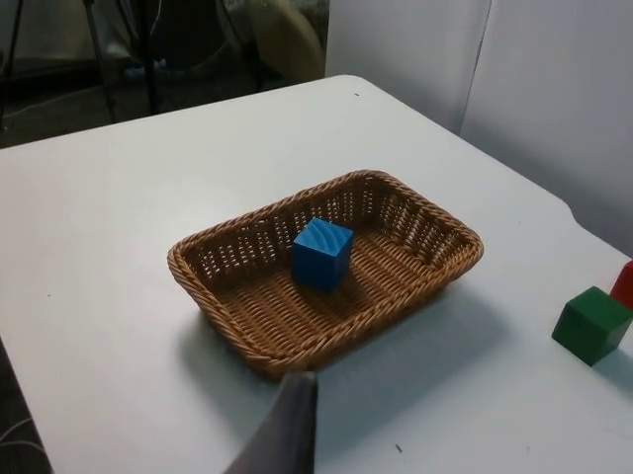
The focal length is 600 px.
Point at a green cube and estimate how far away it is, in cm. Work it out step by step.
Position in the image: (591, 325)
Opposite edges: (573, 353), (610, 297)
Size in pixels = sqrt((610 - 573)**2 + (353 - 297)**2) = 67 px
Actual size ~ 6.8 cm
Distance from the camera = focal length * actual size / size in pixels = 600 * 6.8 / 67 = 60.9 cm
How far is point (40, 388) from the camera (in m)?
0.538
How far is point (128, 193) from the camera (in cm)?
78.3
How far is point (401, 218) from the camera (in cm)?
72.1
